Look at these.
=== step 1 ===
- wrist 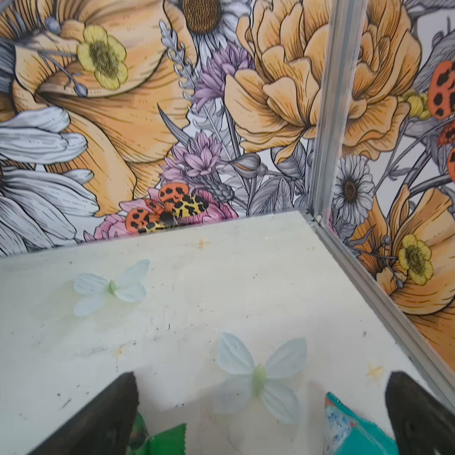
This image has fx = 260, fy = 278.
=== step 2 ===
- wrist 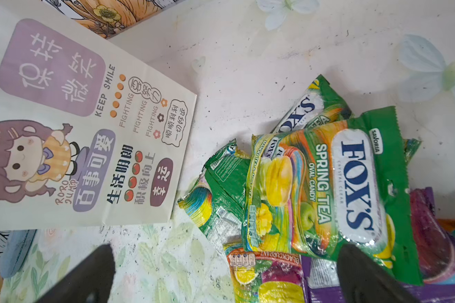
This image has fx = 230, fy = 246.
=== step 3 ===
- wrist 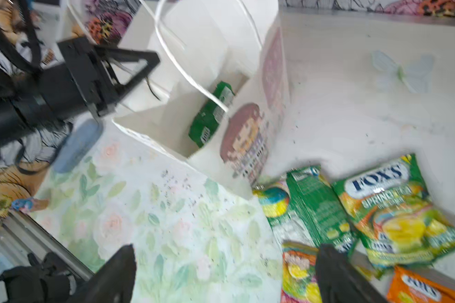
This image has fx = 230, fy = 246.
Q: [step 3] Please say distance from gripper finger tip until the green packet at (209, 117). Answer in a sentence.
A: The green packet at (209, 117) lies roughly 32.9 centimetres from the fingertips.
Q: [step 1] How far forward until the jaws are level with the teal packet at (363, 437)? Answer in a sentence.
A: The forward offset of the teal packet at (363, 437) from the gripper's fingertips along the gripper's axis is 4.7 centimetres.
